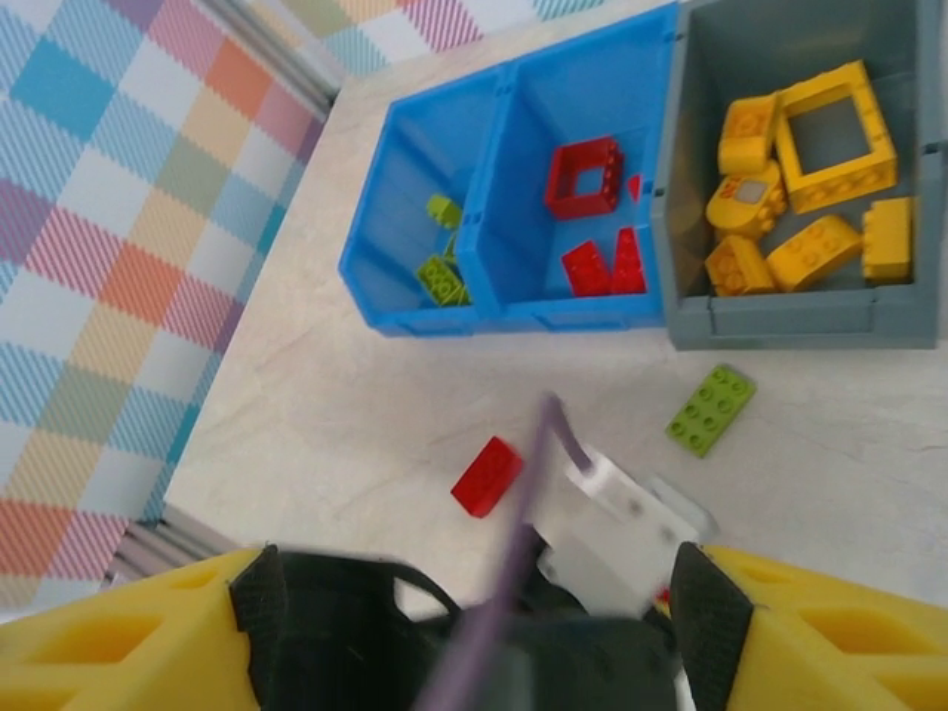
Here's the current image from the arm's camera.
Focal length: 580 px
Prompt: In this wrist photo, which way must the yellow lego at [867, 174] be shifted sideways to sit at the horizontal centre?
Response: Left

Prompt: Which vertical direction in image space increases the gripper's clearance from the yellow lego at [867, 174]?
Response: Down

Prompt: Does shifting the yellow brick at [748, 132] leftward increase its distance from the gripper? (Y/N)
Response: N

